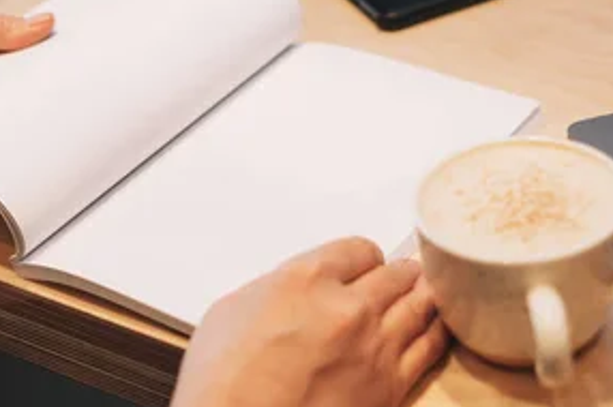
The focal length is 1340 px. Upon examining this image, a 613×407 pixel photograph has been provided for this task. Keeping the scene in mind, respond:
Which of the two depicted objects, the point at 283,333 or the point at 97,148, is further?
the point at 97,148

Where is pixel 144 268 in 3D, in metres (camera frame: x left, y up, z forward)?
(0.09, -0.04, 0.78)

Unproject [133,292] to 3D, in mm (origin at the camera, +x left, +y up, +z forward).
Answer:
(97, -50, 757)

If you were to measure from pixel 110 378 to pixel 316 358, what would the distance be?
171 millimetres

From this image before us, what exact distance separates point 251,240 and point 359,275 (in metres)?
0.08

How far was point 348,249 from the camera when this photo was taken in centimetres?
74

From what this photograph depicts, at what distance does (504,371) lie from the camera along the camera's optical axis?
2.32 ft

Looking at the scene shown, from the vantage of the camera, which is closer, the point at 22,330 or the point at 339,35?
the point at 22,330

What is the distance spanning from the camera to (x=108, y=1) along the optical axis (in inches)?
38.0

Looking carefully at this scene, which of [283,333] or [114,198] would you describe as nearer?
[283,333]

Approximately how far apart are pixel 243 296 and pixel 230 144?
179mm

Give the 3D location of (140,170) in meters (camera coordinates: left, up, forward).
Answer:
(0.11, 0.02, 0.86)

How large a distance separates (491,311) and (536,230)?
0.05 meters

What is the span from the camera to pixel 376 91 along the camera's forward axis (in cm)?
90

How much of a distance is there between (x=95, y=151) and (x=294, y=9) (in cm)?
21

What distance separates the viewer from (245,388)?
2.23 feet

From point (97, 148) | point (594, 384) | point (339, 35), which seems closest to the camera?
point (594, 384)

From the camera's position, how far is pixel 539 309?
0.64 metres

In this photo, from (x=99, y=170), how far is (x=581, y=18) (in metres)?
0.37

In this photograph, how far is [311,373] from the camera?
689mm

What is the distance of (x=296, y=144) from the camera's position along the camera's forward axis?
863mm

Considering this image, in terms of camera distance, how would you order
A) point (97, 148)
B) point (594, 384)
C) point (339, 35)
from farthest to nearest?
point (339, 35)
point (97, 148)
point (594, 384)

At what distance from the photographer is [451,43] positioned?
3.17ft
